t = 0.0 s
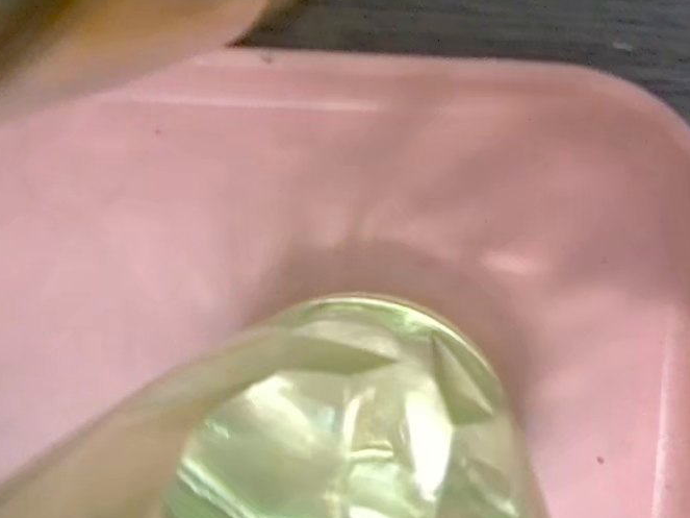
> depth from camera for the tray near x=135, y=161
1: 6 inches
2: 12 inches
1: 6 inches
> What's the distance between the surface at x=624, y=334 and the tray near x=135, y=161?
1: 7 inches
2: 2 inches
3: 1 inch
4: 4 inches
4: 4 inches
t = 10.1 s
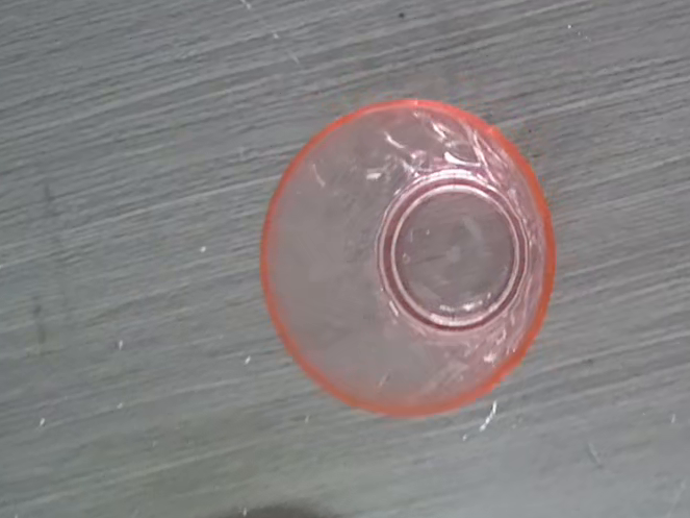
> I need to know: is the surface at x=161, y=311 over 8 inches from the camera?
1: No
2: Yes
2: Yes
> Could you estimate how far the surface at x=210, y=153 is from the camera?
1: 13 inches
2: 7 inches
1: 13 inches
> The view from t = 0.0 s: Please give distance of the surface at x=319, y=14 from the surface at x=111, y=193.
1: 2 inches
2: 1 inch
1: 2 inches
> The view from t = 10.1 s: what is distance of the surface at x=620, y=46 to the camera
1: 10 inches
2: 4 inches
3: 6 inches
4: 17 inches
1: 10 inches
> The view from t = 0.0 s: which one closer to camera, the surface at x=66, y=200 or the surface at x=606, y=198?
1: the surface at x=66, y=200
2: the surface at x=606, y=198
2: the surface at x=606, y=198
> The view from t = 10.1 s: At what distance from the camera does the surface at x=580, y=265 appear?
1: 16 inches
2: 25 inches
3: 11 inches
3: 11 inches
